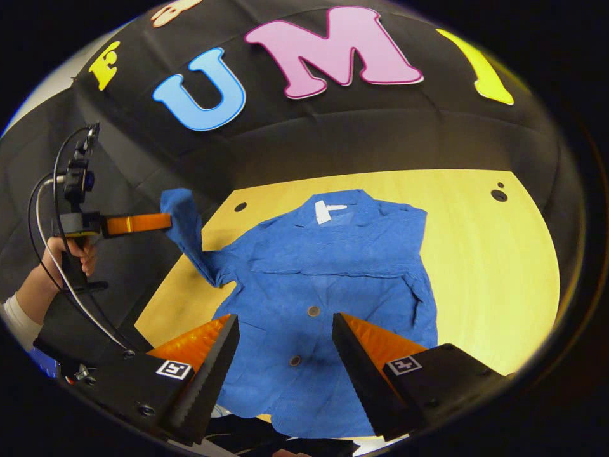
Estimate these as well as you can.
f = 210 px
Query: Looking at this photo, what's the depth of the surface at column 394, row 115?
Result: I'd say 424 millimeters.
Query: How far does the surface at column 426, row 149 lie from the point of view of this shot?
Result: Somewhere near 482 millimeters.
Query: What depth would a depth sensor at the camera report for the surface at column 163, row 347?
Result: Looks like 72 millimeters.
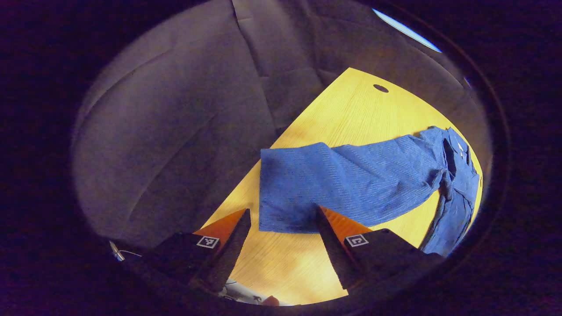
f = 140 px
Query: Looking at this photo, what's the depth of the surface at column 336, row 239?
Result: I'd say 79 millimeters.
Query: How far does the surface at column 350, row 164 lie from the point of view of this shot?
Result: Somewhere near 169 millimeters.
Query: What depth would a depth sensor at the camera report for the surface at column 311, row 209?
Result: Looks like 141 millimeters.
